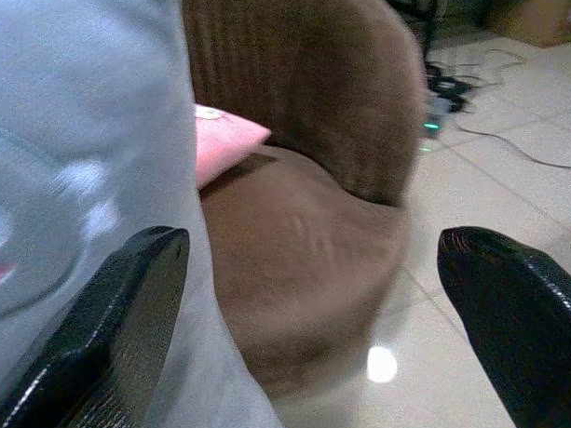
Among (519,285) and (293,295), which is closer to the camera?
(519,285)

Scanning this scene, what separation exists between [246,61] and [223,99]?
9.1cm

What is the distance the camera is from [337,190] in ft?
2.315

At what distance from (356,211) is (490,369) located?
57.9 cm

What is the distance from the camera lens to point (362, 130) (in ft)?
2.043

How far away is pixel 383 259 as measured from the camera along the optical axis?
0.596 meters

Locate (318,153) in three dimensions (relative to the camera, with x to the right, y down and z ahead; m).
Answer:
(0.065, -0.120, 0.757)

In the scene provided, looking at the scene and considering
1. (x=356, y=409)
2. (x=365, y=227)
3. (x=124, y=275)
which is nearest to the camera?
(x=124, y=275)

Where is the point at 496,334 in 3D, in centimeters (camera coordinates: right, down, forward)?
(4.5, 2.6, 8.1)

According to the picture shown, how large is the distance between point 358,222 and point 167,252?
1.868 ft

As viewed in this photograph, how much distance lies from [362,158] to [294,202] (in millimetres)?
138

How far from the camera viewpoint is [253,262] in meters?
0.555

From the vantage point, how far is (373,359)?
82.8 centimetres

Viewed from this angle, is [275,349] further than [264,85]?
No

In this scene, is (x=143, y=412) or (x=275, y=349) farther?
(x=275, y=349)

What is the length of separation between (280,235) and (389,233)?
0.187m

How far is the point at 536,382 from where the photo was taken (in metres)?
0.070

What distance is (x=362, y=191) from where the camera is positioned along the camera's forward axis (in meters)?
0.677

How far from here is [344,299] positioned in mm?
550

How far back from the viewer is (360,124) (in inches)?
24.64

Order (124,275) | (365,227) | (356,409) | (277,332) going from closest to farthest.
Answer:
(124,275), (277,332), (365,227), (356,409)

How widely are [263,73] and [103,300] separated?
0.767 metres

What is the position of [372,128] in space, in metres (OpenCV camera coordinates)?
(0.140, -0.137, 0.609)
